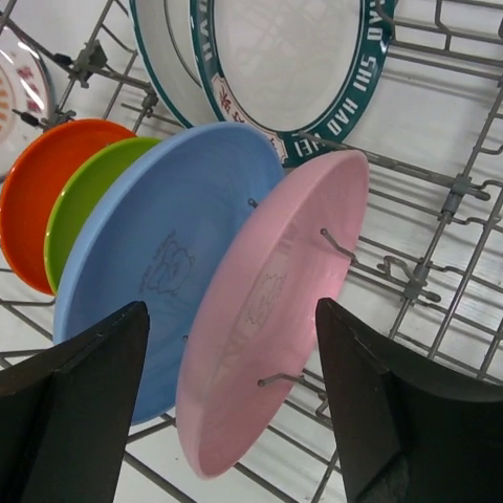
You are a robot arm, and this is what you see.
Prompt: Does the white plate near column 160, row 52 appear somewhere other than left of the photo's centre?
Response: no

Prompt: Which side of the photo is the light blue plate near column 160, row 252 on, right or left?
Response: left

